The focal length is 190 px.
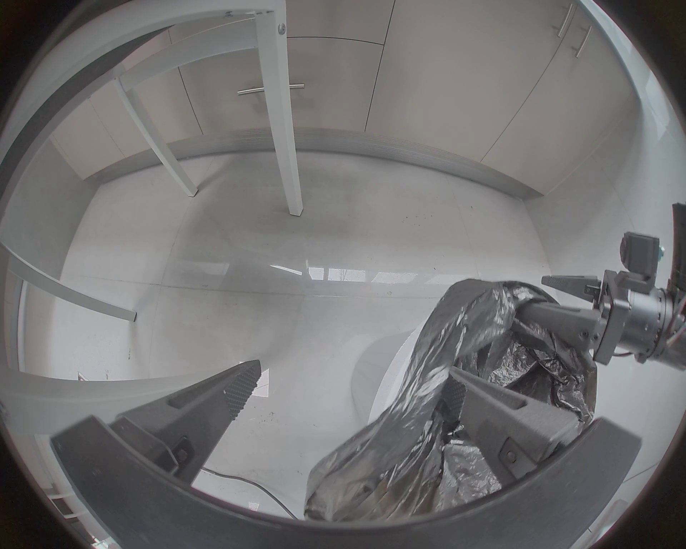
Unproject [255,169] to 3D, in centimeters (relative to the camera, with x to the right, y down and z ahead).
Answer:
(-25.9, -30.7, 47.1)

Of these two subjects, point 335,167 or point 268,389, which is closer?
point 268,389

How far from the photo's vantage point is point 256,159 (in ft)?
1.601

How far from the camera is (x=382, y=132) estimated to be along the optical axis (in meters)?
0.410

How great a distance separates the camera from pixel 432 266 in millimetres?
425

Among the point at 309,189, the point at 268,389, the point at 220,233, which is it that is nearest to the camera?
the point at 268,389

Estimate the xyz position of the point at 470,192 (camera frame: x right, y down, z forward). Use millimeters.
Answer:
(463, -298, 558)

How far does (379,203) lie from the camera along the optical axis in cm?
47.2

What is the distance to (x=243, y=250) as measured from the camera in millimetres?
381

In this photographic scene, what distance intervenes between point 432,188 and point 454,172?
158mm

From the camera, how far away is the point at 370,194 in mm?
479

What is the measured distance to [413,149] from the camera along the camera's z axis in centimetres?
49.8

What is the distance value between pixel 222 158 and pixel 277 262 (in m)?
0.445

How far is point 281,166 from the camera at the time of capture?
11.40 inches

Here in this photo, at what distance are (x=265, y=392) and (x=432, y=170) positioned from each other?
31.22 inches

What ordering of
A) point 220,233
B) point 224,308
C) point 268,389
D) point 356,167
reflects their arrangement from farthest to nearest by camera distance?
point 356,167, point 220,233, point 224,308, point 268,389

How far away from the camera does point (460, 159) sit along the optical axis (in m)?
0.502

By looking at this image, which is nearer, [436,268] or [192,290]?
[192,290]

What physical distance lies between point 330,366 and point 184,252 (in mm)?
425

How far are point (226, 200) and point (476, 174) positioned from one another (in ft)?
2.754

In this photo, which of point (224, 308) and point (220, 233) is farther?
point (220, 233)

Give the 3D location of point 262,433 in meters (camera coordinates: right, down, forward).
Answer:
(-0.150, 0.295, 0.259)

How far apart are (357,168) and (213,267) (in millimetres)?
475
